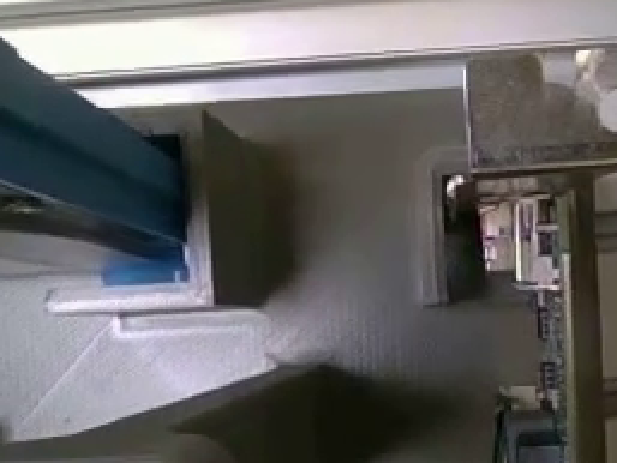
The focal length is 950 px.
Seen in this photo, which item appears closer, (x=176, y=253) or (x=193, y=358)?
(x=176, y=253)

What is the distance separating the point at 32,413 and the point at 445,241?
11.0cm

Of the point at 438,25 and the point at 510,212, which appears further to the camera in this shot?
the point at 438,25

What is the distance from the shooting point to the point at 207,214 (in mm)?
190

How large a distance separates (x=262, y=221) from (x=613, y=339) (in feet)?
0.284

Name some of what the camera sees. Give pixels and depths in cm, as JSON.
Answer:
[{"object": "gpu", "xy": [567, 404], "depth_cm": 13.9}]

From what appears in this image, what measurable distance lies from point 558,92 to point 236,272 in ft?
0.302

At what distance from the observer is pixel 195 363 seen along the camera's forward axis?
22.5 centimetres

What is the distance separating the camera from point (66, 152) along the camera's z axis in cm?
14.1

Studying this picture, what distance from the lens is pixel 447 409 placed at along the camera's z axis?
21.4cm

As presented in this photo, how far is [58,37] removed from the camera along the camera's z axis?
0.245 metres

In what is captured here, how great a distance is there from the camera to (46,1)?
0.809ft

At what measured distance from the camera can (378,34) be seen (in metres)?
0.232

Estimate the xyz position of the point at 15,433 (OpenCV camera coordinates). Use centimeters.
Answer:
(-6.8, 4.8, 23.0)

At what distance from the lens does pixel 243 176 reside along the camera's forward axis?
0.703 feet

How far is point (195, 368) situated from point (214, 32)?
8.0cm

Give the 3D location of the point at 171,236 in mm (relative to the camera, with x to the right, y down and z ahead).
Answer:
(-25, 1, 182)

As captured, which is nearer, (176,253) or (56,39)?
(176,253)
